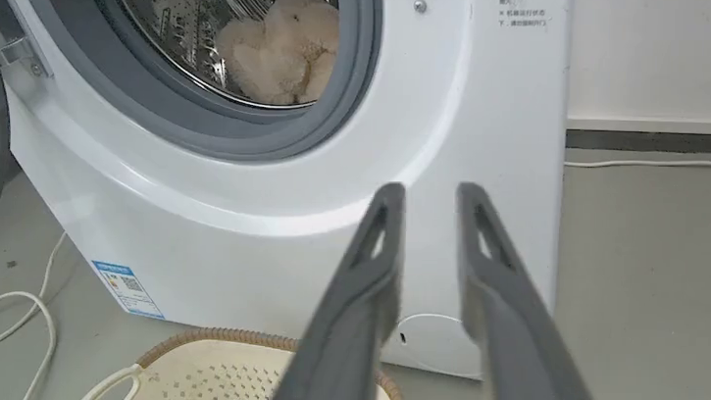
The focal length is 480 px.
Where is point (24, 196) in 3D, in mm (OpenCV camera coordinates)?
(-754, -10, 1185)

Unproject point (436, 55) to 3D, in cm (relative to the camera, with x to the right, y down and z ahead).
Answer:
(5.9, -10.6, 33.9)

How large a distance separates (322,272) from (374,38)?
264 mm

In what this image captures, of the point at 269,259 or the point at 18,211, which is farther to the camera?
the point at 18,211

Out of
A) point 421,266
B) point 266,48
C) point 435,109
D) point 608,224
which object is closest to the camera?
point 435,109

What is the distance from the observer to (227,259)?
1.894 ft

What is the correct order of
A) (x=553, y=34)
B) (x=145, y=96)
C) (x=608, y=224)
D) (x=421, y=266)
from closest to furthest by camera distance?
(x=553, y=34) < (x=421, y=266) < (x=145, y=96) < (x=608, y=224)

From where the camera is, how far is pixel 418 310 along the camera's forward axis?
50.9 centimetres

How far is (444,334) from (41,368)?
60.9 cm

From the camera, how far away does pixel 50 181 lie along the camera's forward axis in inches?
23.92

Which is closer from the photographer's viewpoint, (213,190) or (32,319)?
(213,190)

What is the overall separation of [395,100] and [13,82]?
0.405 m

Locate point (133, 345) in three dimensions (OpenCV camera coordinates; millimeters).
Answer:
(-322, 212, 759)

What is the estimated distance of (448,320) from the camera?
1.640 ft

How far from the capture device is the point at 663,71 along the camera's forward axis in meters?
0.749

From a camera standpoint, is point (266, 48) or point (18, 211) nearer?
point (266, 48)

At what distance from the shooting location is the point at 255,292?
604 millimetres

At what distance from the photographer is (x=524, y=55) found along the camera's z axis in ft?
0.973

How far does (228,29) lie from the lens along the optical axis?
0.634 meters

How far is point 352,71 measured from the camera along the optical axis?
0.377 metres

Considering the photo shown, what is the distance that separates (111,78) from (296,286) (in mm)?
286

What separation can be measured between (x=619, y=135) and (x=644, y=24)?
217 millimetres

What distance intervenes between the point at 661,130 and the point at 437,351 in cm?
61.3
